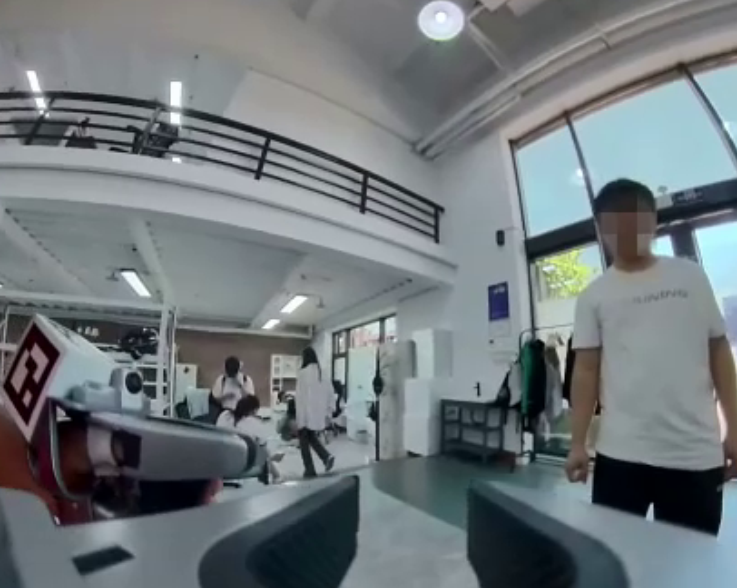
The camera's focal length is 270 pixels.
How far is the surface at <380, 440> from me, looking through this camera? 149 inches.
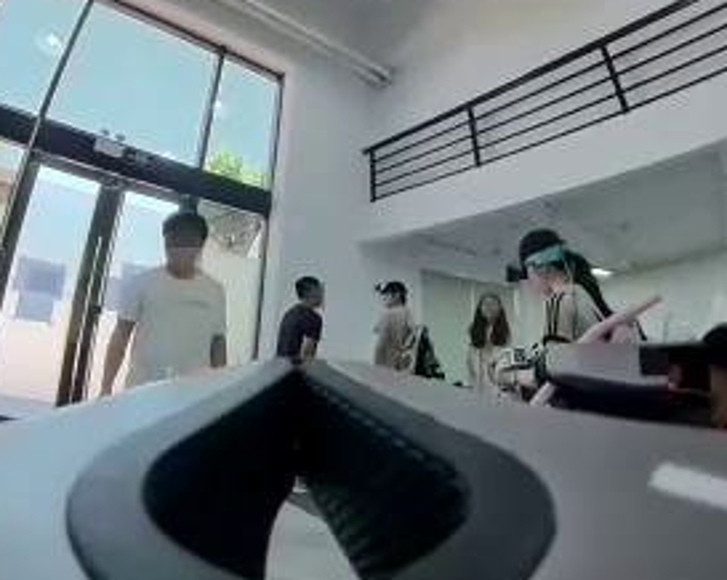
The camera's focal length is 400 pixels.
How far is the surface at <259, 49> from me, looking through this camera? 162 inches.
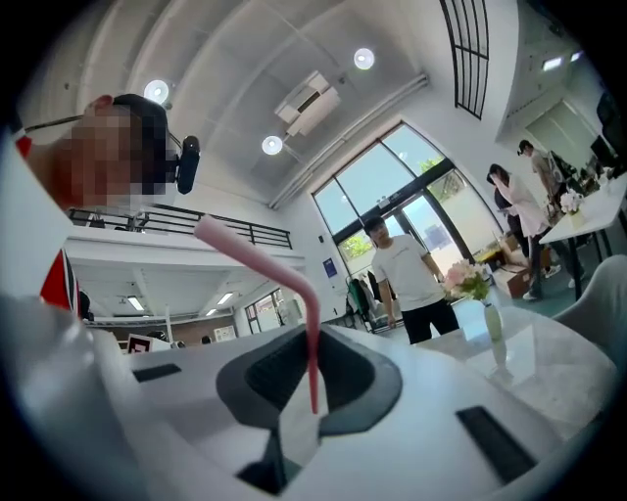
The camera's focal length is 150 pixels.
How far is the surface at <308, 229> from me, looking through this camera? 169 inches.
